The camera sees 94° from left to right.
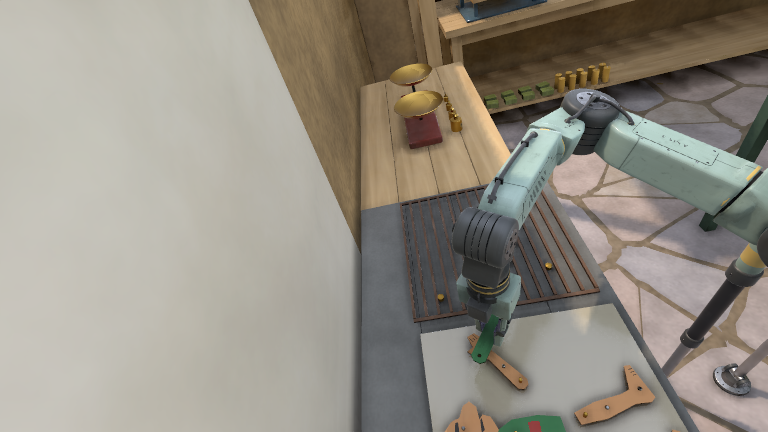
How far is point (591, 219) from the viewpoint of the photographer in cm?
186.6

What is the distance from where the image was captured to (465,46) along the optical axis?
105.00 inches

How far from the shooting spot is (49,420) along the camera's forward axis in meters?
0.189

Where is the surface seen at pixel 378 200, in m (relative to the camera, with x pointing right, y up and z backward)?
(-0.017, 0.049, -1.125)

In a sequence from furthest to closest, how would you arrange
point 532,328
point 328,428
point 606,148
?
point 532,328 → point 606,148 → point 328,428

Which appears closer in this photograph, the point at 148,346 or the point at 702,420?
the point at 148,346

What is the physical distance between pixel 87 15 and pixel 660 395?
851 millimetres

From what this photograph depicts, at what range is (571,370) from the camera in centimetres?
63.2

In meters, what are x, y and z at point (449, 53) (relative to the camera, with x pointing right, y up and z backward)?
(0.477, 1.184, -2.618)

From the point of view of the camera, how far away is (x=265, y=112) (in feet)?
1.821

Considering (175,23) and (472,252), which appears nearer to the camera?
(175,23)

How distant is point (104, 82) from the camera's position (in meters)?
0.268

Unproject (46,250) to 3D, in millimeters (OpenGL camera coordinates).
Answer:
(-192, -20, -205)

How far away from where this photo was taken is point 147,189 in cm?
28.8

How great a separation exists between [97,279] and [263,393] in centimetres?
22.8

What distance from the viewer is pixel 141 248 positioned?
27.0 centimetres

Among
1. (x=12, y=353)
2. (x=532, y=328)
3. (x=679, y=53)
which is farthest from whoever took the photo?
(x=679, y=53)

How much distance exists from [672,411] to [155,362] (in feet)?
2.328

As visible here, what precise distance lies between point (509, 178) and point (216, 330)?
412 millimetres

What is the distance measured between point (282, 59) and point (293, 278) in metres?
0.426

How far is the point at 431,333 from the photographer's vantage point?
2.432 ft

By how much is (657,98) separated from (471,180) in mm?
2191

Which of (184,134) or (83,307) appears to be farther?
(184,134)
